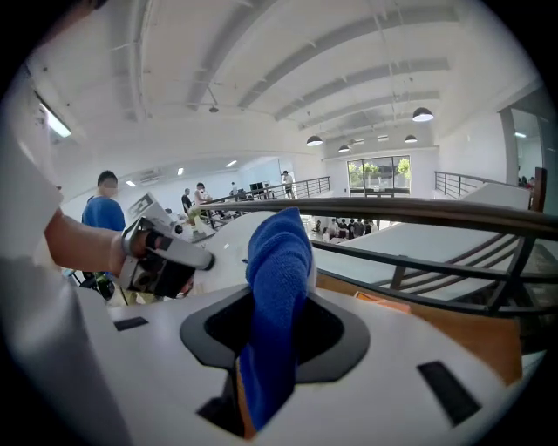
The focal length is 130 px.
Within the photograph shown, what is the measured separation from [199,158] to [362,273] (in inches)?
178.32

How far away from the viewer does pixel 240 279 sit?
0.441 feet

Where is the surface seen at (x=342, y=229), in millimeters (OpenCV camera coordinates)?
(3068, 375, 6032)

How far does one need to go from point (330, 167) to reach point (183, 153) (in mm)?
7253

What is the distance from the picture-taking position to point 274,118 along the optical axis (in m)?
4.311

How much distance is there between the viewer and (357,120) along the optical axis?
430.3 cm

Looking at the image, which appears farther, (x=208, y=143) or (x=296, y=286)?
(x=208, y=143)

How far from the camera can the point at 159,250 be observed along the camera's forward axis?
0.133 metres

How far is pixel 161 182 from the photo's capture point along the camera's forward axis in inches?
214.28

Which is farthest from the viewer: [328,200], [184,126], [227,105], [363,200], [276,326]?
[227,105]

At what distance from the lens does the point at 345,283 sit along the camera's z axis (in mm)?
434

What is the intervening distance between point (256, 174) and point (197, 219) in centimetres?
624.5

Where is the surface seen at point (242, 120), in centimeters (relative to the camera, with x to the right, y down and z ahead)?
(-116.7, -328.0, 357.6)

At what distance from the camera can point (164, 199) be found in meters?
5.681

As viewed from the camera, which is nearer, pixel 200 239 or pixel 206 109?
pixel 200 239

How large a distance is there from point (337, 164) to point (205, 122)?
673.0 centimetres

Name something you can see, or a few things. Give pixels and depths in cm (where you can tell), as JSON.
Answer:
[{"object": "plate", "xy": [220, 254], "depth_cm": 15.6}, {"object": "cloth", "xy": [276, 288]}]

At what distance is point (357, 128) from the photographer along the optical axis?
469.5 centimetres
